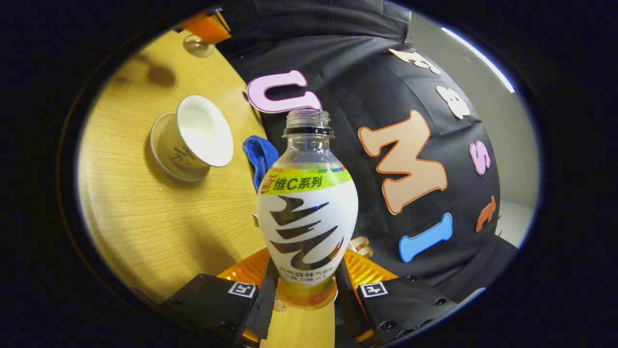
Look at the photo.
distance from camera to pixel (209, 270) (centimeters)?
=> 12.5
Can you estimate how far pixel (377, 182) is from pixel (280, 256) (centimeters)?
=> 61.8
Is pixel (425, 111) nearer to the point the photo was taken from than pixel (321, 195)? Reply YES or NO.
=> NO
